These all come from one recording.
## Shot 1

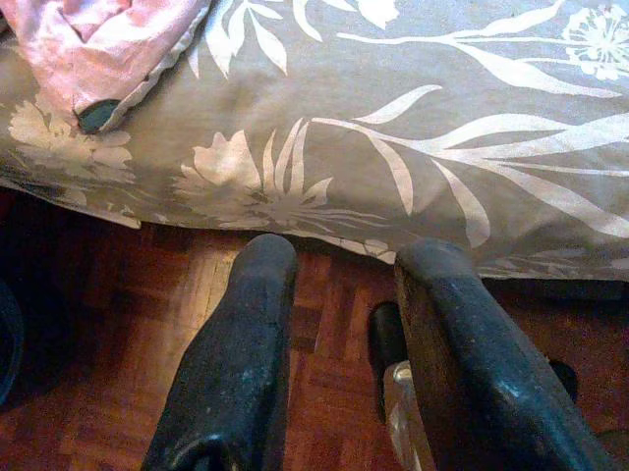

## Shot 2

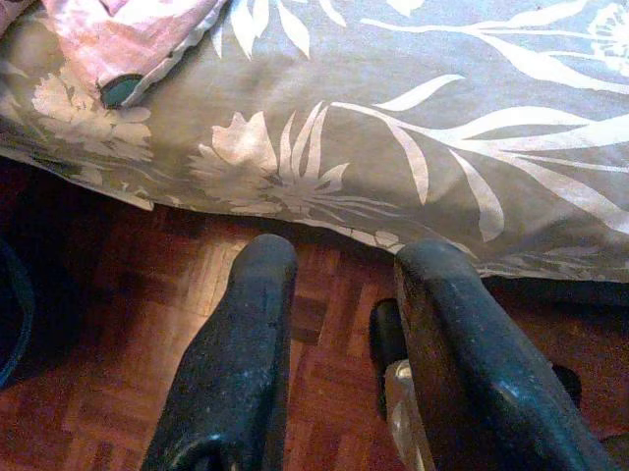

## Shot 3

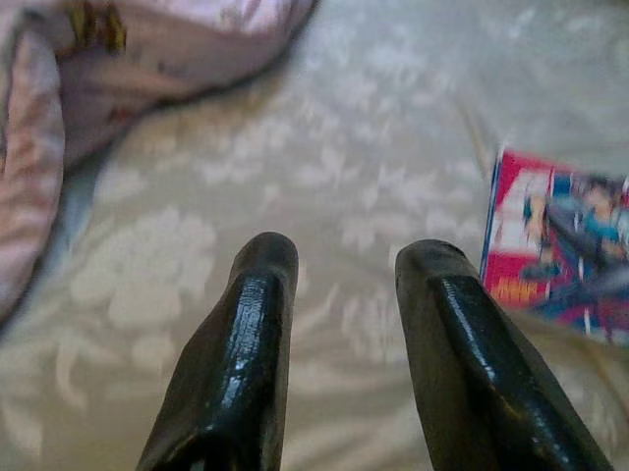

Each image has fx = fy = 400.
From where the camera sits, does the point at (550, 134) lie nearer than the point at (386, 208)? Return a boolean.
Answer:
False
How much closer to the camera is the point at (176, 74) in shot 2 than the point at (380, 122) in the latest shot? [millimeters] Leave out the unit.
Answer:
150
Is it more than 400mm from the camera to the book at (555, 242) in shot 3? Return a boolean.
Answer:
False
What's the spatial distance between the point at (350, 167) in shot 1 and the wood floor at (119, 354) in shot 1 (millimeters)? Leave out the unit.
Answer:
603
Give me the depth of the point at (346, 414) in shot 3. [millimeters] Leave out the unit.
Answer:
221
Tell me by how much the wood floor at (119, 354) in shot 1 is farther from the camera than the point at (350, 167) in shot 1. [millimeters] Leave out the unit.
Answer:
412
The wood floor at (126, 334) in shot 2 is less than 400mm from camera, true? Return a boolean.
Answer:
False
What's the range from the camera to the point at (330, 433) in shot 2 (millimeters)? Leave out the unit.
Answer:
627
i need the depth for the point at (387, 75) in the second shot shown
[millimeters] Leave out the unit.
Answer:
252
